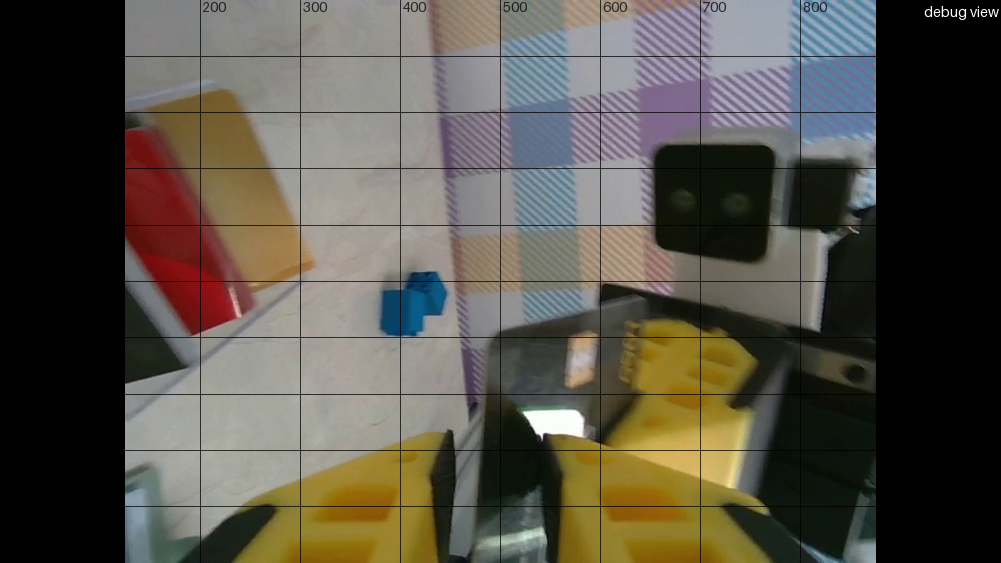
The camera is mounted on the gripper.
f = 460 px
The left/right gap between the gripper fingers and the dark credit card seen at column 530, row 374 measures 6mm right.
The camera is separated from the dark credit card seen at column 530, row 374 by 88mm.
